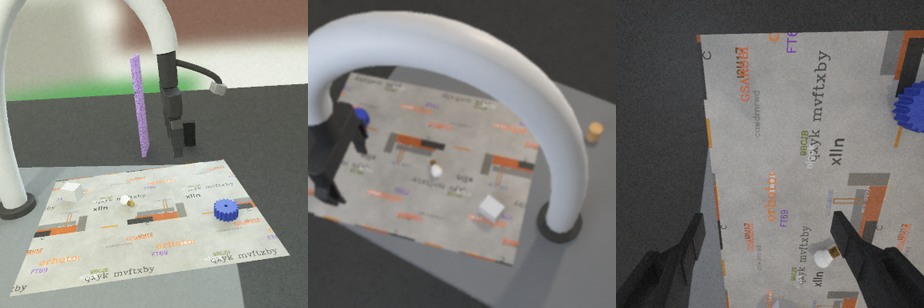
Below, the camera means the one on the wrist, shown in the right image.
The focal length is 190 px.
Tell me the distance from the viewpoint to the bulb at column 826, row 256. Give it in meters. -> About 0.282 m.
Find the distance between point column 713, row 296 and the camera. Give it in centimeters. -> Close to 33.4 cm.
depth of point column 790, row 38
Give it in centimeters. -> It's 19.5 cm away.
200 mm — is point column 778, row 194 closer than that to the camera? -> no
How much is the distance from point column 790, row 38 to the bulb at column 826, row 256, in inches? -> Close to 11.4 in.
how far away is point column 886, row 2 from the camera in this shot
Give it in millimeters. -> Estimated at 953 mm.
